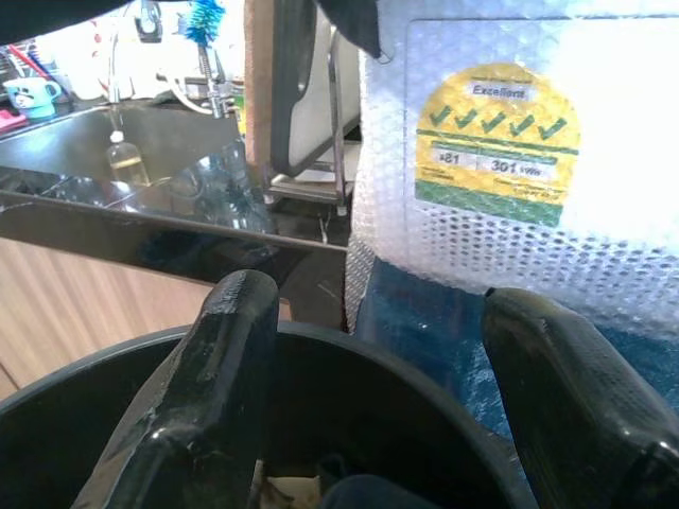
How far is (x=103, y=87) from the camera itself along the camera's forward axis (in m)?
1.220

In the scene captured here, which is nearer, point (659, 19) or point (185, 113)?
point (659, 19)

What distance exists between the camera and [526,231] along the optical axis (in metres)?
0.248

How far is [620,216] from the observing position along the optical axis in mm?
222

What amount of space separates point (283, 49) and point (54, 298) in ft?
2.219

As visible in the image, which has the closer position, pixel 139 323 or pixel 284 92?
pixel 284 92

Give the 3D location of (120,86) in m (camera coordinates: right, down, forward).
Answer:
(-0.627, -0.476, 1.198)

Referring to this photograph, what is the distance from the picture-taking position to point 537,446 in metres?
0.074

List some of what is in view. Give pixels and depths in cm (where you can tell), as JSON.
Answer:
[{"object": "yellow-green rating sticker", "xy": [499, 143], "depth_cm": 22.7}, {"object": "dark counter", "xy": [128, 203]}]

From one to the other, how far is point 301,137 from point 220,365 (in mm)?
420

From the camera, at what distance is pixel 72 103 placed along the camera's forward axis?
1209 mm

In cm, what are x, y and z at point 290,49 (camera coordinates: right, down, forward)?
(-4.8, -18.8, 38.9)

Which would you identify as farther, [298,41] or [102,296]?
[102,296]

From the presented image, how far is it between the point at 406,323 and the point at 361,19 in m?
0.246

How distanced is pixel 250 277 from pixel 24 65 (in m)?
1.475

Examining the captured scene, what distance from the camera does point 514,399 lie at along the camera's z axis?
0.279ft

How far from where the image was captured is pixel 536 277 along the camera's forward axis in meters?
0.266

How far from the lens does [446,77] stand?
222mm
